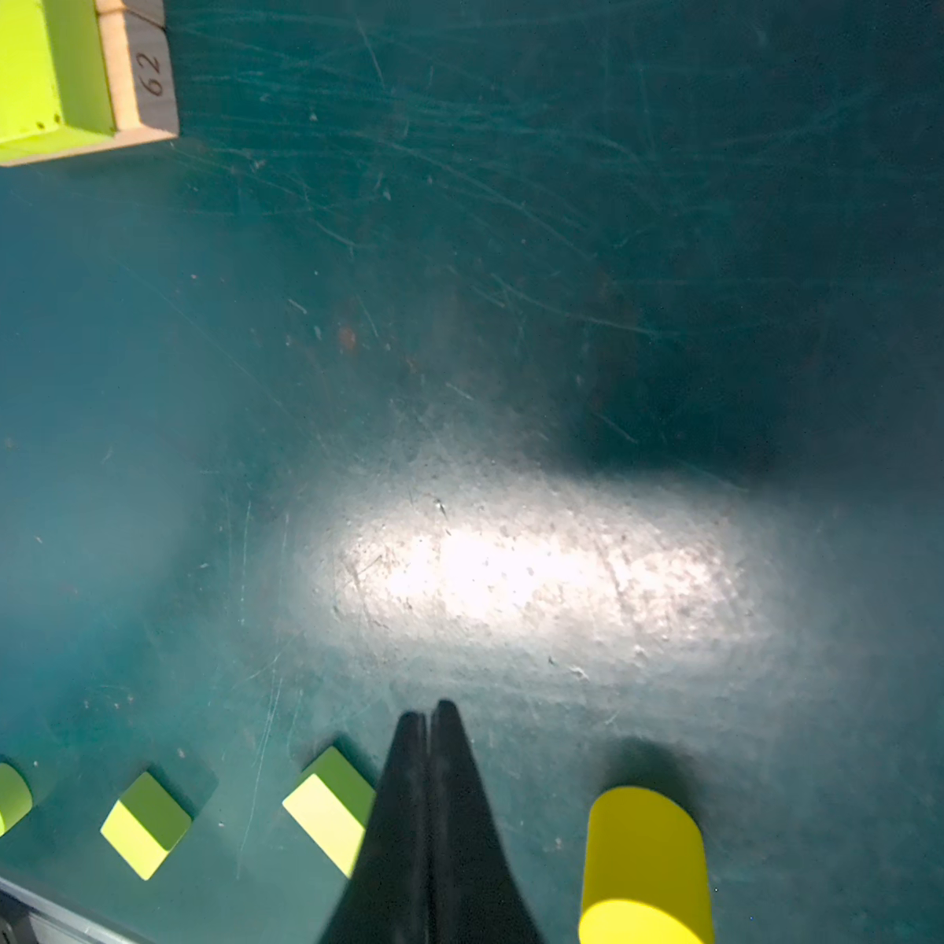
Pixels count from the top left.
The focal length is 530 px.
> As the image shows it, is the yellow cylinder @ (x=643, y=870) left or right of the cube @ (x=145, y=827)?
Right.
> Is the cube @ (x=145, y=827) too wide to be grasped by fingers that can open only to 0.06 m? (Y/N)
N.
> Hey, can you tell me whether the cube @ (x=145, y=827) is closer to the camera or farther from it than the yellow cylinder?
Farther.
